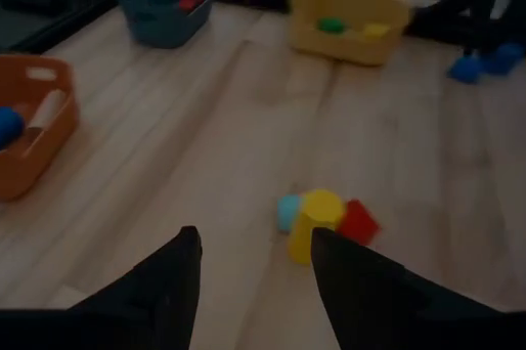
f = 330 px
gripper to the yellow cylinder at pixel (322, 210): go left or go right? Looks like right.
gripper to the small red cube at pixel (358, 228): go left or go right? Looks like right.
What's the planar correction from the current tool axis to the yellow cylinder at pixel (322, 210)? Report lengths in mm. It's 49 millimeters right and 32 millimeters down.
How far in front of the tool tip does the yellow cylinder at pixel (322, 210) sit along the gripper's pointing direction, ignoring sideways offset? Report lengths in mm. About 101 millimeters along the axis.
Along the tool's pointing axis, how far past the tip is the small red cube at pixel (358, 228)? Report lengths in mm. The small red cube at pixel (358, 228): 121 millimeters.
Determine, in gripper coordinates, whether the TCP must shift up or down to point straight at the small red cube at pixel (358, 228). It's down in the gripper's frame.
